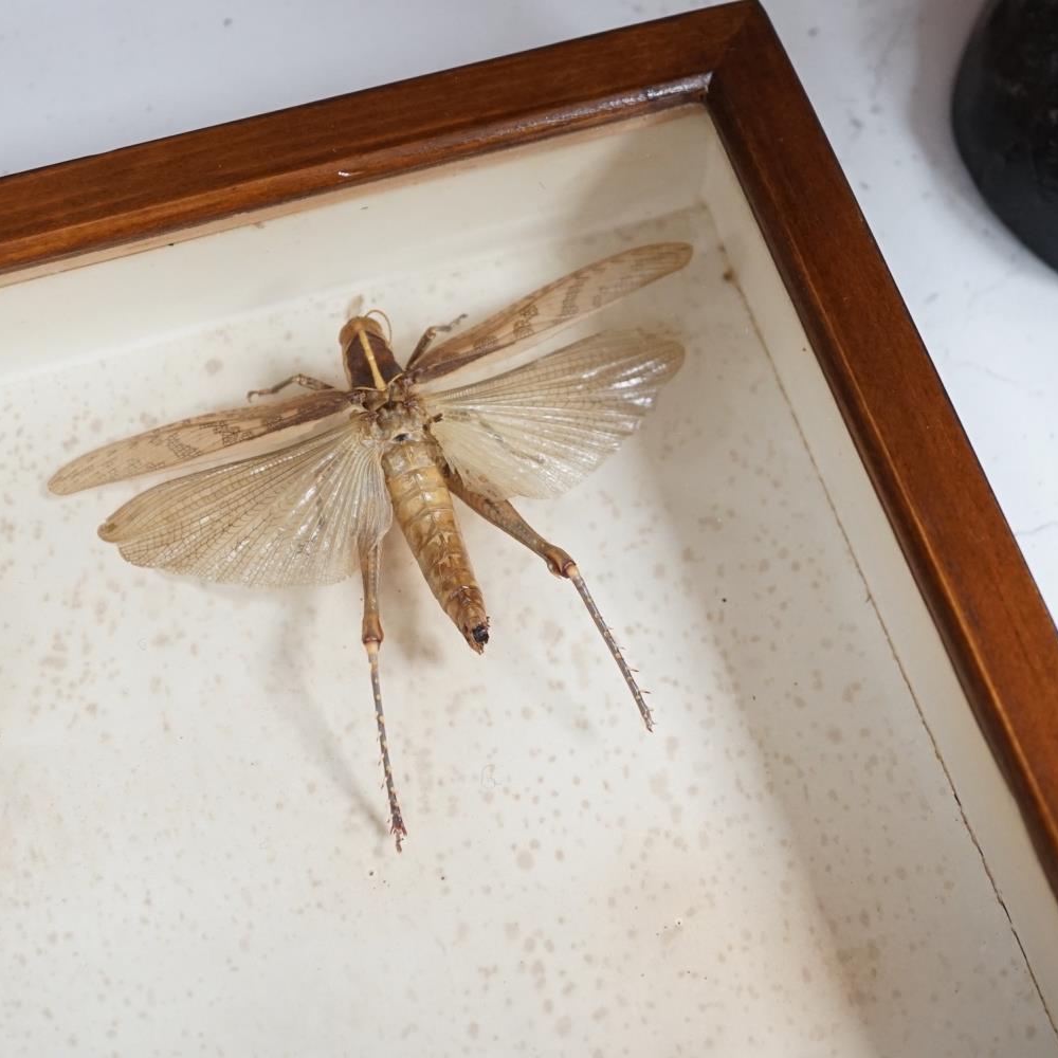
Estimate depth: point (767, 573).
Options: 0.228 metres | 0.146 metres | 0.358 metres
0.358 metres
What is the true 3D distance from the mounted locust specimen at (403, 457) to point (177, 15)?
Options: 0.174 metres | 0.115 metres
0.115 metres
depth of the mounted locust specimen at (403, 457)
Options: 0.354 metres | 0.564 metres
0.354 metres
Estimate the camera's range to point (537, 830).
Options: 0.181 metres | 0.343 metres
0.343 metres
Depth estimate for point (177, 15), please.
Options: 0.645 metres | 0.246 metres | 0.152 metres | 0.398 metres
0.398 metres
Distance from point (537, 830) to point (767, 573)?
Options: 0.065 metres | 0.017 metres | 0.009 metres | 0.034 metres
0.065 metres
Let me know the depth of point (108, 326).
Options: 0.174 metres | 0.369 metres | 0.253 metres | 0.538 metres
0.369 metres
